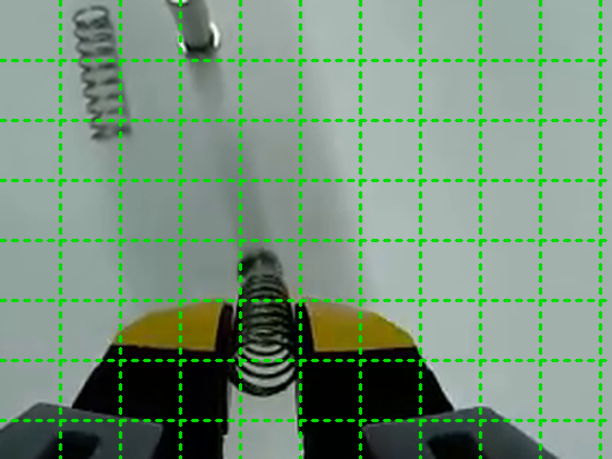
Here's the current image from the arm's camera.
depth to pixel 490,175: 7.5in
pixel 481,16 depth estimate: 7.2in
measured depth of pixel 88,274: 6.7in
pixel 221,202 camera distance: 6.9in
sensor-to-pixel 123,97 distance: 6.5in
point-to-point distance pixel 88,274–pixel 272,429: 4.0in
